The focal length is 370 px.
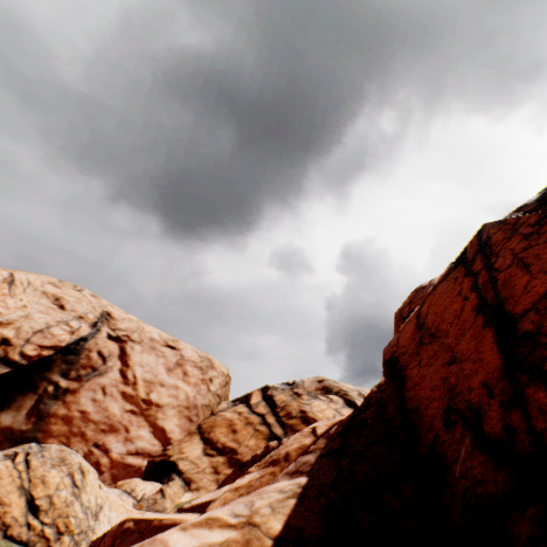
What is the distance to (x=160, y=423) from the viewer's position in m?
34.5

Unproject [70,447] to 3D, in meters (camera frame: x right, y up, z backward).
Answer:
(-16.16, -14.10, -30.31)

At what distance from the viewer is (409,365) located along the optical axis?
12.2 metres

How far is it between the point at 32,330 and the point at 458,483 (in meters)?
33.1

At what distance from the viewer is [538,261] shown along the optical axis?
908 centimetres

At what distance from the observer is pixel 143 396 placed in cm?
3502

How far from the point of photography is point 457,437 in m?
8.98

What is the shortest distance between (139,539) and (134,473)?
856 inches

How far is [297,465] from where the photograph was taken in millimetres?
10614

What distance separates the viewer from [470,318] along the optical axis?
1052 cm

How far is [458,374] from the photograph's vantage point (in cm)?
997

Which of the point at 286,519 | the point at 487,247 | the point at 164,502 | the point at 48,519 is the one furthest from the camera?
the point at 164,502

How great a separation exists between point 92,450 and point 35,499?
12925 millimetres

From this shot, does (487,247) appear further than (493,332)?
Yes

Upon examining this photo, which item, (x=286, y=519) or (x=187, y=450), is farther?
(x=187, y=450)

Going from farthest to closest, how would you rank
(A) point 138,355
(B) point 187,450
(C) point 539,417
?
(A) point 138,355
(B) point 187,450
(C) point 539,417

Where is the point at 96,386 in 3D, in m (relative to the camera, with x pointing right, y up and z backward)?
(-15.48, -10.15, -33.58)

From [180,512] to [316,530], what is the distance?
29.3 ft

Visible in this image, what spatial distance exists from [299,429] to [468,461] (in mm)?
26814

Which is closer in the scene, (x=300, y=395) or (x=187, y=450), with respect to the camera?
(x=187, y=450)

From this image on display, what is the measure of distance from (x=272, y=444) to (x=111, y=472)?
21.0m

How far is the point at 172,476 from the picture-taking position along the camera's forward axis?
30.6 metres

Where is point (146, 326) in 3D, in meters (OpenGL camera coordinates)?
(-13.20, -5.85, -40.25)
